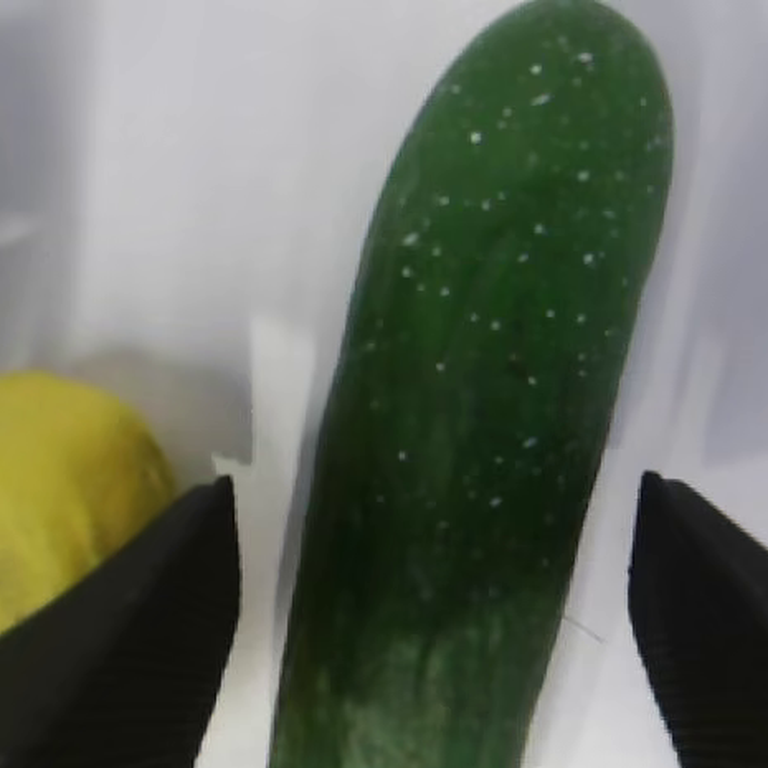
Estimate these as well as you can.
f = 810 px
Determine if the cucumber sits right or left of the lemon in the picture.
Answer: Right.
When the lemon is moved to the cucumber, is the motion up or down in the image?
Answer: Up.
